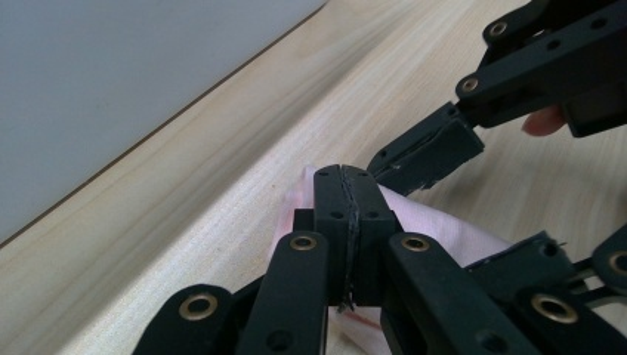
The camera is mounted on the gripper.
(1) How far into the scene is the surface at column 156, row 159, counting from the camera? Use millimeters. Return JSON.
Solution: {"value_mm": 134}
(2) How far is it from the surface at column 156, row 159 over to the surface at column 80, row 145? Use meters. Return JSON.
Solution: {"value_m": 0.029}
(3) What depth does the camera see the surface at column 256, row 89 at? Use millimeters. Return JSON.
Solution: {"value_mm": 161}
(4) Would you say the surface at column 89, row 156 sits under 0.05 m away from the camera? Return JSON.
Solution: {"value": false}
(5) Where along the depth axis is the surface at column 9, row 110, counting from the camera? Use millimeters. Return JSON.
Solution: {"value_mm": 81}
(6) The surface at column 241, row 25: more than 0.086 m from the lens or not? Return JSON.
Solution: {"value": true}
